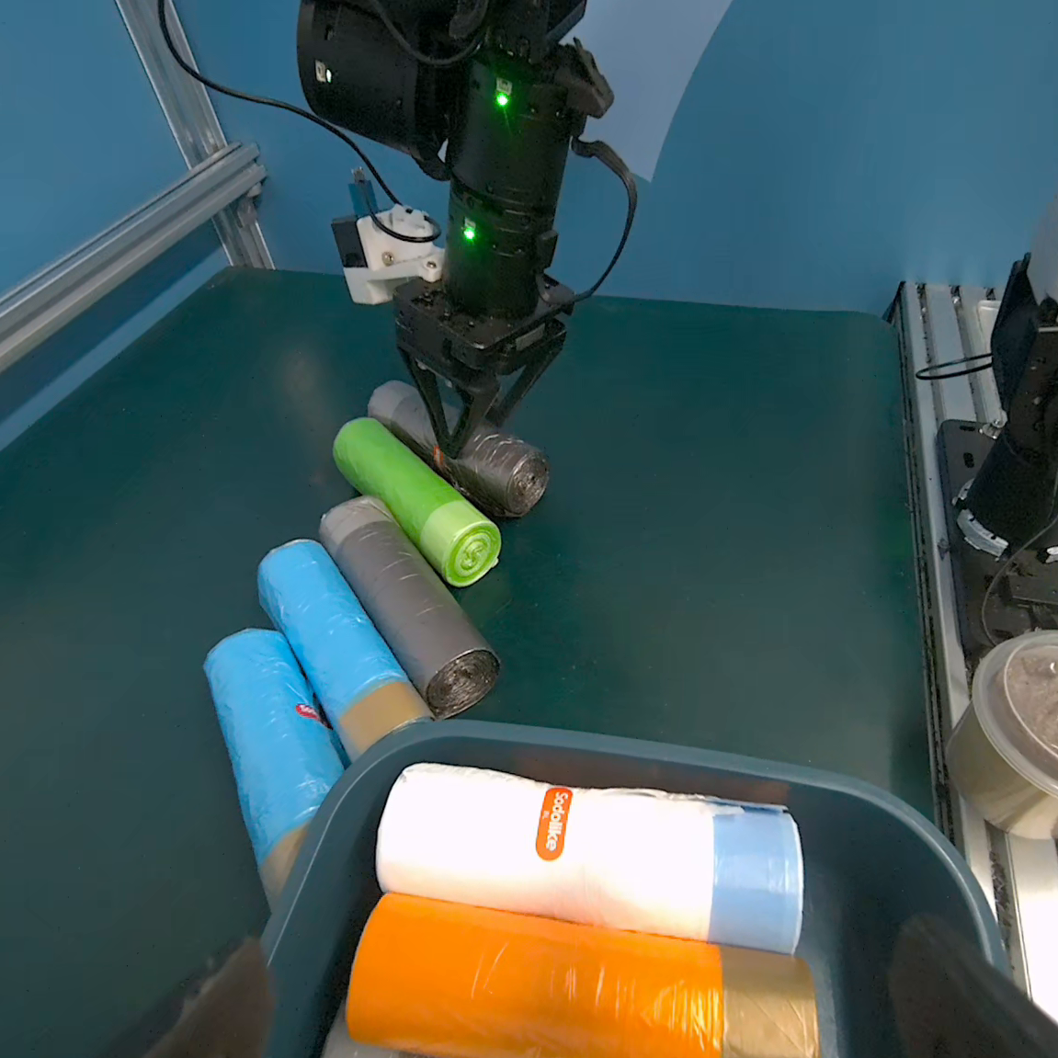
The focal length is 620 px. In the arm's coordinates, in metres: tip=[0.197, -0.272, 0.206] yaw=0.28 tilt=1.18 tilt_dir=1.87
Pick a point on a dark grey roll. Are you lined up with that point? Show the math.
Dark grey roll: at (509, 468)
Where the gripper would land, going straight down: (587, 1038)
Error right in the picture ≈ -0.047 m
Error up in the picture ≈ 0.290 m
Picture right, in the arm's axes = (cos(yaw), sin(yaw)) = (cos(0.28), sin(0.28)) = (0.961, 0.276)
Picture up, in the arm's axes = (-sin(yaw), cos(yaw)) = (-0.276, 0.961)
Move = error right × picture right + error up × picture up = -0.047 × (0.961, 0.276) + 0.290 × (-0.276, 0.961) = (-0.125, 0.266) m
New position = tip + move = (0.197, -0.272) + (-0.125, 0.266) = (0.072, -0.006) m
Length of the move = √((-0.125)² + 0.266²) = 0.294 m
Lined up (within 0.02 m)? 0.294 ≥ 0.02, so no
